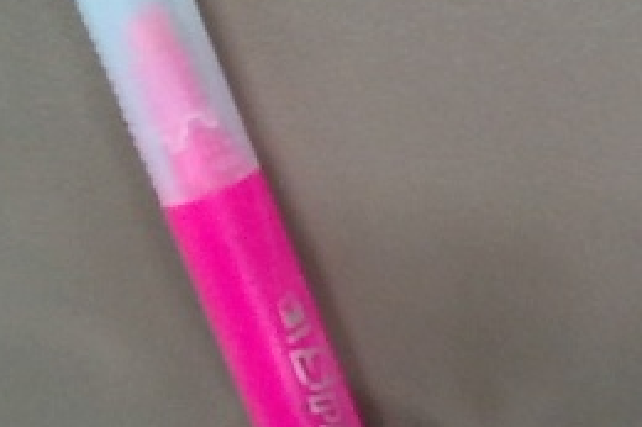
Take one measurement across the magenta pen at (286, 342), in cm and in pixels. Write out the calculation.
Actual size ≈ 1.4 cm
Edge pixels: (227, 366), (321, 328)
Size in the image = √((321 - 227)² + (366 - 328)²) = 101 px
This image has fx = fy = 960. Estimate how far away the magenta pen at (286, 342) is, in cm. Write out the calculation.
Depth = focal length × actual size / size in the image = 960 × 1.4 / 101 = 13.3 cm
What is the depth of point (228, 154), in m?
0.133
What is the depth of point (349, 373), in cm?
14.8
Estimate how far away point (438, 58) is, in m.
0.137
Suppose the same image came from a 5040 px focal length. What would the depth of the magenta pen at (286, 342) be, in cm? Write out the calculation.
Depth = focal length × actual size / size in the image = 5040 × 1.4 / 101 = 69.9 cm
